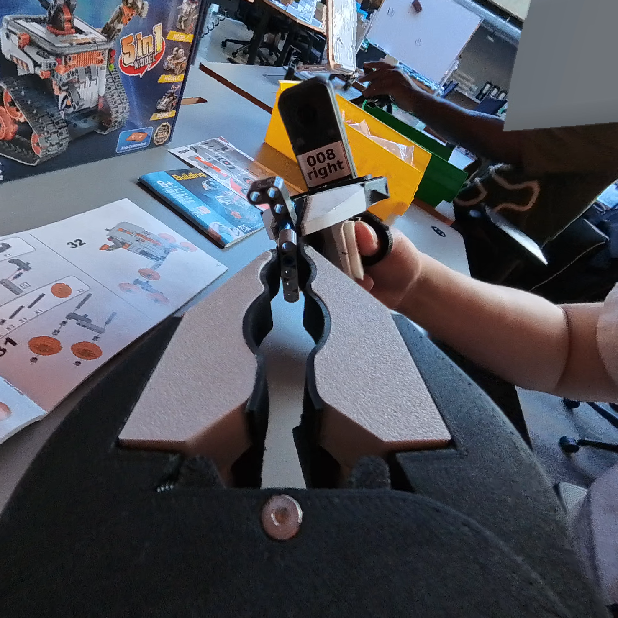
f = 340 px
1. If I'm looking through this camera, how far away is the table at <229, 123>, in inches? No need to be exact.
About 23 inches
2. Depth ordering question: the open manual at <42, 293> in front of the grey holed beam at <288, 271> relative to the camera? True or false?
False
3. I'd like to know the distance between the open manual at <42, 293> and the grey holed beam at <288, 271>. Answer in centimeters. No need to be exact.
About 18 centimeters
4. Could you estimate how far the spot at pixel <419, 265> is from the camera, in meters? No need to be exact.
About 0.29 meters
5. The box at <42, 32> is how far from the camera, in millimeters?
About 212 millimeters
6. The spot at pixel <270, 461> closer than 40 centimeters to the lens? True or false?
True
